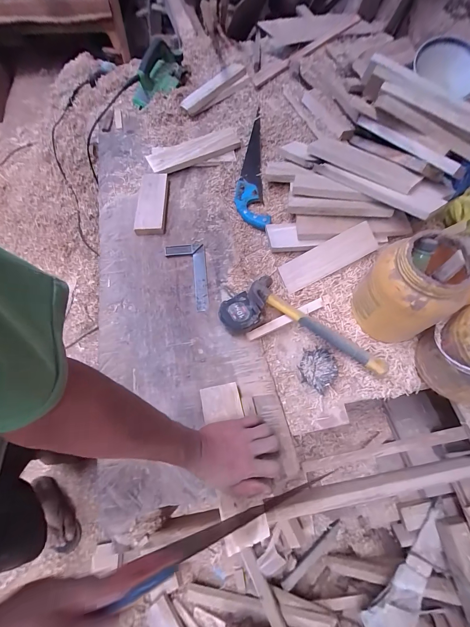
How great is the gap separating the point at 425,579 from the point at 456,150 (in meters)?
1.066

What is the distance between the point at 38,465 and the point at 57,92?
1.460 meters

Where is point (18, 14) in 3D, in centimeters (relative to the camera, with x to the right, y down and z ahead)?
(-115.8, -160.0, 144.4)

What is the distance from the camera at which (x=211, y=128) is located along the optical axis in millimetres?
915

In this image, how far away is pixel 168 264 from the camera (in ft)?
2.211

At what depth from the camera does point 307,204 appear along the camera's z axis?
67.4cm

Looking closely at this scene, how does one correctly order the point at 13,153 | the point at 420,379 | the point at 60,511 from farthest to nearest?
the point at 13,153
the point at 60,511
the point at 420,379

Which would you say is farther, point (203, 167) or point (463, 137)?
point (203, 167)

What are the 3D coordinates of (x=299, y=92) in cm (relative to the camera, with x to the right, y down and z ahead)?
(20.5, -70.8, 86.2)

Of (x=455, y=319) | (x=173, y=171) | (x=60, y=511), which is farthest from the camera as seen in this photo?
(x=60, y=511)

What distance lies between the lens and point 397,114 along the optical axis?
2.075 feet

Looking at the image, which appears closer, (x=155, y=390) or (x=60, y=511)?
(x=155, y=390)

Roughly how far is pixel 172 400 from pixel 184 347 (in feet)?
0.363

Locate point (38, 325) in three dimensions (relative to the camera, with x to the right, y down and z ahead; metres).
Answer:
(-0.171, 0.011, 0.234)

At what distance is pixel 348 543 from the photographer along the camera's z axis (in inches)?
35.93

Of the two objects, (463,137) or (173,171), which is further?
(173,171)

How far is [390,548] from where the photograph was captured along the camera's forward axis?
869 mm

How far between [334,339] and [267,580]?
2.801 ft

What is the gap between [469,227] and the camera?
25.48 inches

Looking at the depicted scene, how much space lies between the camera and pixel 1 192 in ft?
5.105

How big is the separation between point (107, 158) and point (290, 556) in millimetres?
1408

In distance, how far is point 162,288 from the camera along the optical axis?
2.102 ft

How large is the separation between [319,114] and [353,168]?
0.756 ft
